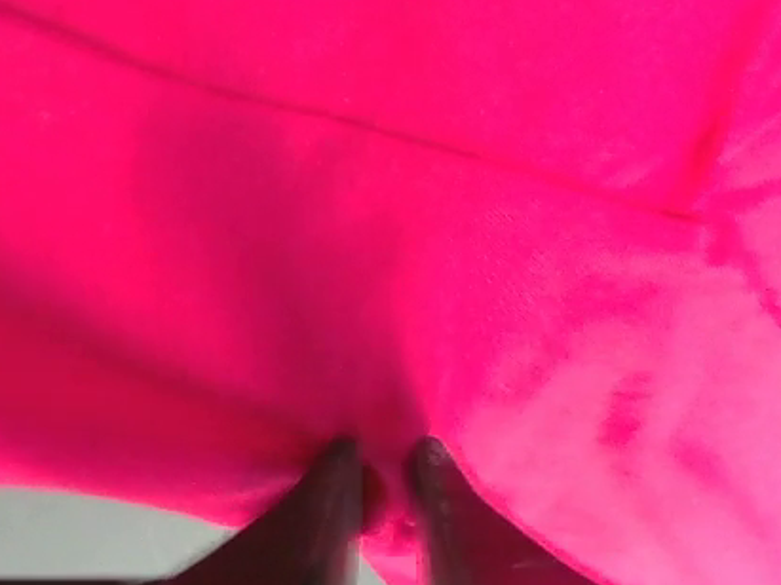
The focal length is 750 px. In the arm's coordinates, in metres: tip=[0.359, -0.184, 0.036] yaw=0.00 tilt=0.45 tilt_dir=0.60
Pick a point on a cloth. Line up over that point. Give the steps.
Cloth: pixel (156, 198)
Going straight down, the gripper lands at: (385, 455)
Offset right in the picture ≈ -0.033 m
Offset up in the picture ≈ 0.057 m
Picture right, in the arm's axes = (cos(yaw), sin(yaw)) = (cos(0.00), sin(0.00)) = (1.000, 0.000)
Picture up, in the arm's axes = (-sin(yaw), cos(yaw)) = (0.000, 1.000)
Move = offset right · picture right + offset up · picture up = -0.033 · (1.000, 0.000) + 0.057 · (0.000, 1.000) = (-0.033, 0.057) m
Target = tip + move = (0.359, -0.184) + (-0.033, 0.057) = (0.326, -0.127) m
Length of the move = √((-0.033)² + 0.057²) = 0.066 m
Lined up before the move (within 0.02 m)? 0.066 ≥ 0.02, so no
